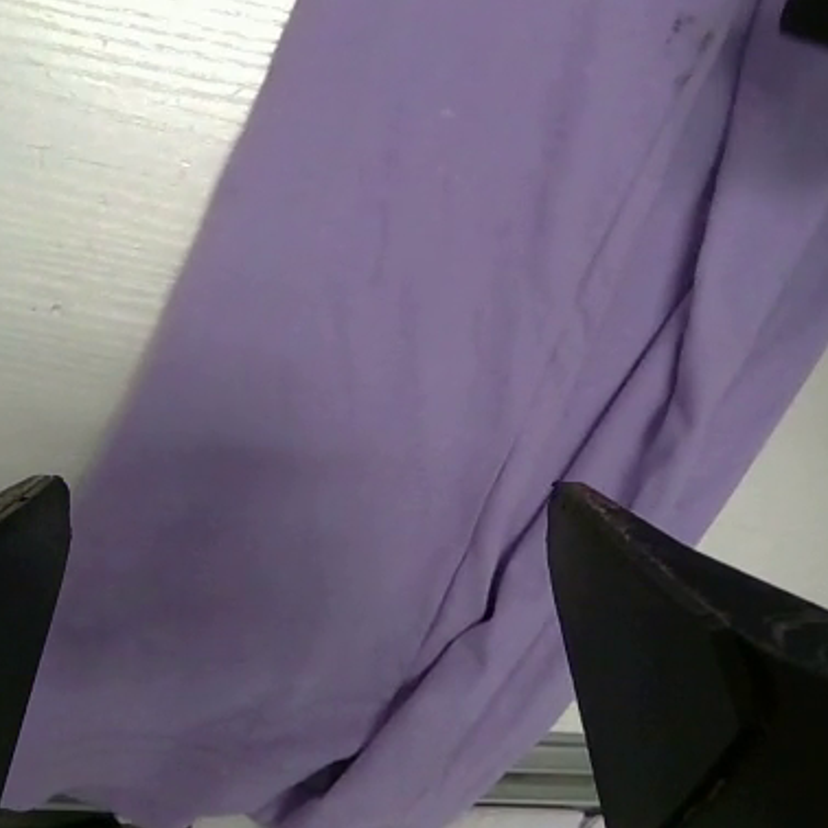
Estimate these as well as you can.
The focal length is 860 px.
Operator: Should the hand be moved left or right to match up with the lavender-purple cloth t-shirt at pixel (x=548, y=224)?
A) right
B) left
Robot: A
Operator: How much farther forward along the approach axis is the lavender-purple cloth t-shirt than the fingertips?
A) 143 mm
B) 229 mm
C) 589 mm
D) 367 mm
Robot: A
